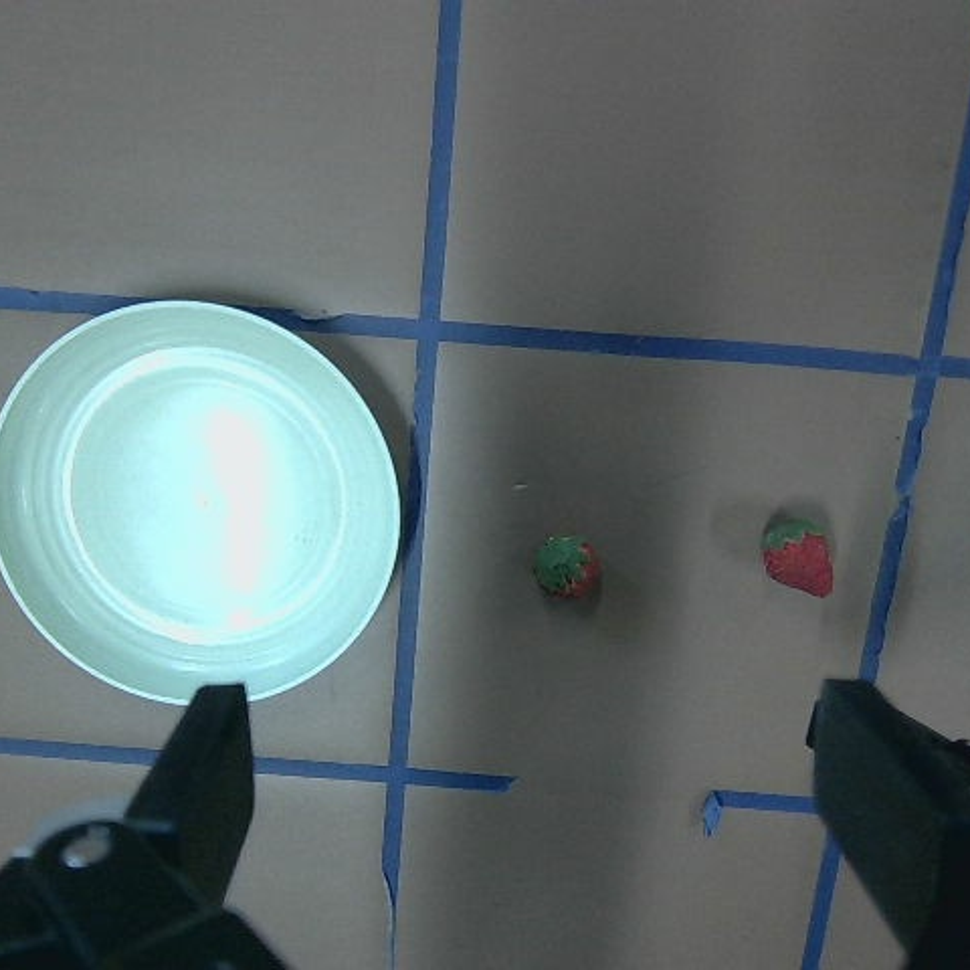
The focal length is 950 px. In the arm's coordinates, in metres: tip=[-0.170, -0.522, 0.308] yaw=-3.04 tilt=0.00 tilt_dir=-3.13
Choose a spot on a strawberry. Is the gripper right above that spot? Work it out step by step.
Strawberry: at (795, 546)
Going straight down, the gripper lands at: (499, 431)
Error right in the picture ≈ 0.137 m
Error up in the picture ≈ -0.052 m
Picture right, in the arm's axes = (cos(yaw), sin(yaw)) = (cos(-3.04), sin(-3.04)) = (-0.995, -0.101)
Picture up, in the arm's axes = (-sin(yaw), cos(yaw)) = (0.101, -0.995)
Move = error right × picture right + error up × picture up = 0.137 × (-0.995, -0.101) + (-0.052) × (0.101, -0.995) = (-0.142, 0.038) m
Goal = tip + move = (-0.170, -0.522) + (-0.142, 0.038) = (-0.312, -0.484) m
Length of the move = √((-0.142)² + 0.038²) = 0.147 m
Lined up (within 0.02 m)? 0.147 ≥ 0.02, so no
